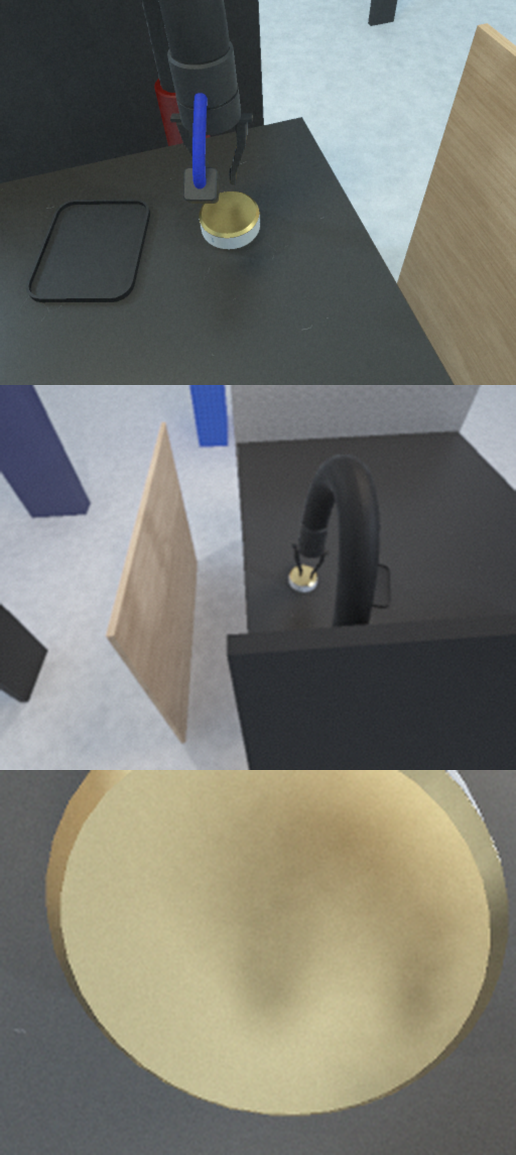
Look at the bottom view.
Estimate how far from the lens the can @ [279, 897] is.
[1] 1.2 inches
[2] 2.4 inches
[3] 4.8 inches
3
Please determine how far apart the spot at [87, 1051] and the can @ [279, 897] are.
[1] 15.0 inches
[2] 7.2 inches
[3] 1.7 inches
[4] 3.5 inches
4
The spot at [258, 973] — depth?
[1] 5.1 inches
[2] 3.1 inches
1
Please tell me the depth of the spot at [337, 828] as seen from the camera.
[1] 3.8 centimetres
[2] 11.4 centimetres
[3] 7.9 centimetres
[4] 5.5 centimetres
2
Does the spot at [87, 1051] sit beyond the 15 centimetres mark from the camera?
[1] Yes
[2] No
1
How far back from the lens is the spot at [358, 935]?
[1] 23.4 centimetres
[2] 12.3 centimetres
2
